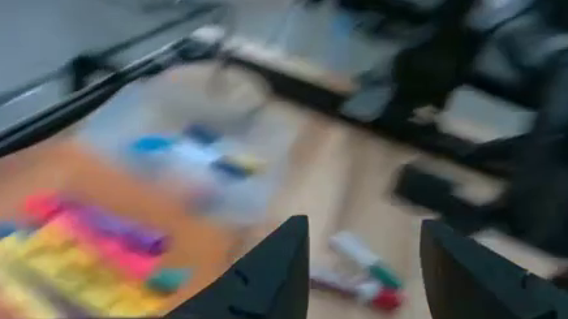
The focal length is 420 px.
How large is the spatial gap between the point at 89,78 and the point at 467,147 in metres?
0.547

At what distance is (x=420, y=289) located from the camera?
41.1 centimetres

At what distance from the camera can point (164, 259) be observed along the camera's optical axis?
1.148ft

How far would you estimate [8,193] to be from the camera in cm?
36.8

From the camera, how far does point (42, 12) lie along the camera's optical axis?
2602 mm

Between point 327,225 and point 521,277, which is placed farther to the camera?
point 327,225

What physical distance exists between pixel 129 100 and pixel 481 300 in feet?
1.782

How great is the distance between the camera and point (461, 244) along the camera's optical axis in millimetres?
86

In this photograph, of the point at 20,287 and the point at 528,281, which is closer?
the point at 528,281

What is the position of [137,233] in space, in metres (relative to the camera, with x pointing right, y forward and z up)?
(-0.117, 0.356, -0.060)

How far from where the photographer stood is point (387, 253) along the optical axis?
1.460ft

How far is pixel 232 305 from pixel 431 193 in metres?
0.225

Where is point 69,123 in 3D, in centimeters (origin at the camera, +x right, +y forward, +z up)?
(-23.8, 50.1, 4.1)

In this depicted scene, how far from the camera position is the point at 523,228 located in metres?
0.229

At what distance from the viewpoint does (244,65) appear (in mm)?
703

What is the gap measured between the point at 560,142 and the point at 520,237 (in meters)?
0.060

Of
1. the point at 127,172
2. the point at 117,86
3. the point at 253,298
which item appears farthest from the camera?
the point at 117,86

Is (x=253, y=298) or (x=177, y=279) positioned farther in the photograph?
(x=177, y=279)

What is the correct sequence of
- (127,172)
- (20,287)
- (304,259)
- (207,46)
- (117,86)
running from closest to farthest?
1. (304,259)
2. (20,287)
3. (127,172)
4. (117,86)
5. (207,46)

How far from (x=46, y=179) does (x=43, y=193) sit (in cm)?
1.6

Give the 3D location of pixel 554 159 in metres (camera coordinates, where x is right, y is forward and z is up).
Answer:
(0.157, 0.227, 0.000)

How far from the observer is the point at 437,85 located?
59.1 cm

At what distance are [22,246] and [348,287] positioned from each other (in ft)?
0.871
